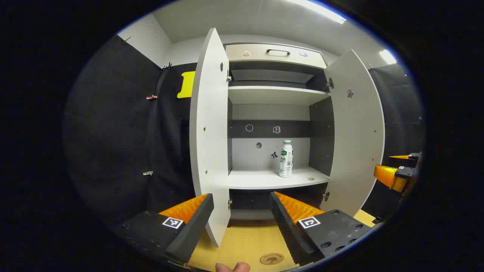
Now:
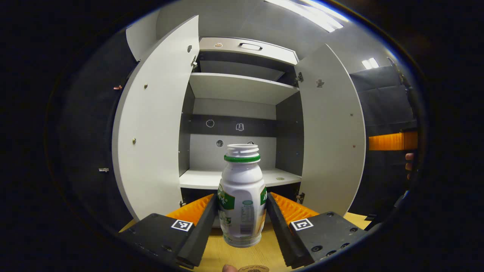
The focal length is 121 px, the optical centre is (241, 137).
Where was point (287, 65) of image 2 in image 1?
[317, 69]
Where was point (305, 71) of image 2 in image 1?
[335, 77]
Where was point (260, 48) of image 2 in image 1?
[287, 53]
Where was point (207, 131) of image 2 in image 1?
[247, 135]
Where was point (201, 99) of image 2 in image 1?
[238, 105]
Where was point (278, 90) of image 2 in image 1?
[310, 96]
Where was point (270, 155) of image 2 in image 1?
[304, 154]
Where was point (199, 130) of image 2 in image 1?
[239, 134]
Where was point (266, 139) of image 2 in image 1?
[300, 139]
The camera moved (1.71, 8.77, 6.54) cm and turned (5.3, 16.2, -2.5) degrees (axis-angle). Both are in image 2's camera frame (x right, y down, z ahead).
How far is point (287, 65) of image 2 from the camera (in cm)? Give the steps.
Same point in image 1: (317, 69)
Lens distortion: too large to triangulate
Depth ≈ 48.7 cm
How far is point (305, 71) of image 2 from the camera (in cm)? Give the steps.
Same point in image 1: (335, 77)
Lens distortion: too large to triangulate
Depth ≈ 40.5 cm
